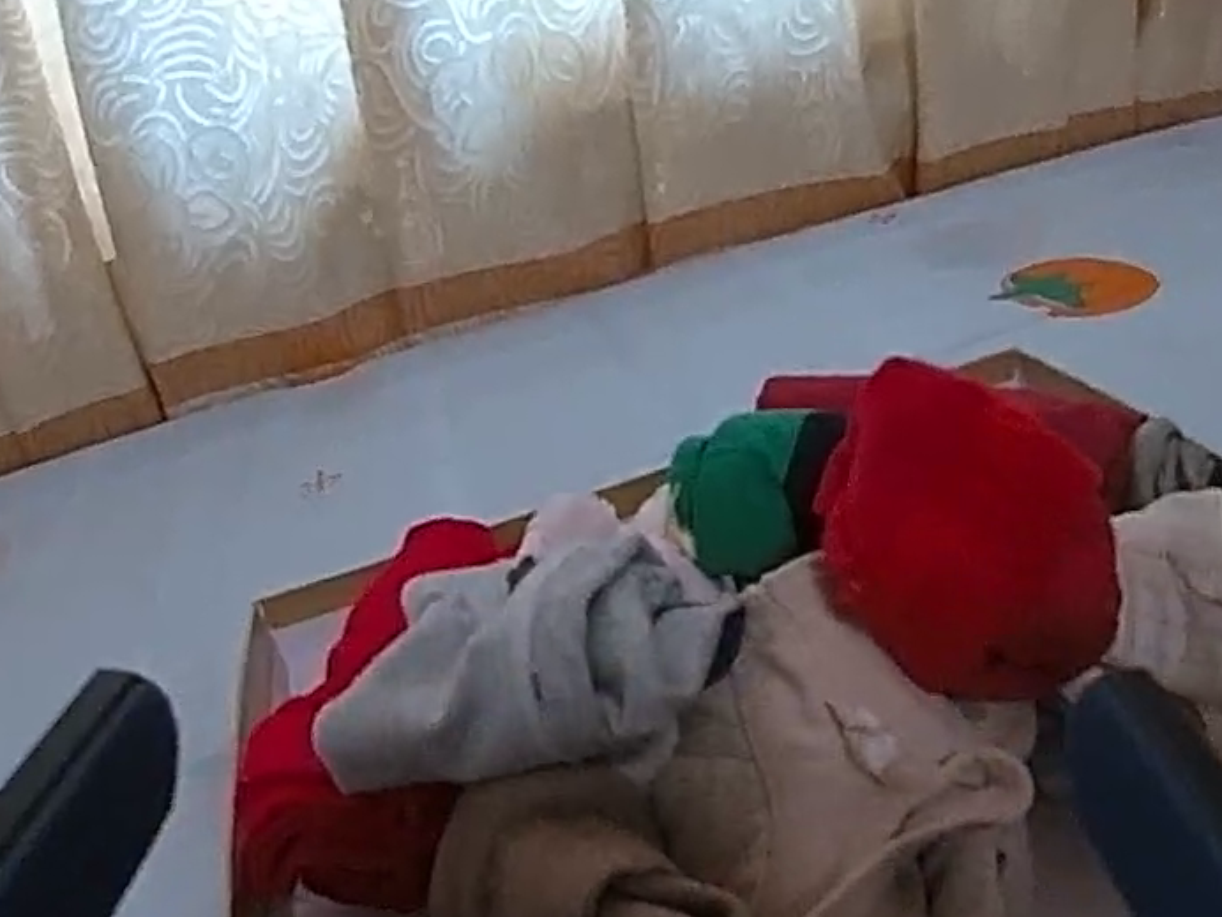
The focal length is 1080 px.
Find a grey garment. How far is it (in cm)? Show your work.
Position in the image: (564, 659)
Edges: (369, 667), (718, 650)
Size in pixels = √((718 − 369)² + (667 − 650)²) = 349 px
Real size ≈ 7.6 cm
Distance from the camera = focal length × real size / size in pixels = 1080 × 7.6 / 349 = 23.5 cm
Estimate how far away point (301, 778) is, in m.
0.240
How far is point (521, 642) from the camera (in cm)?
21.8
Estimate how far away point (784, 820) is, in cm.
20.7
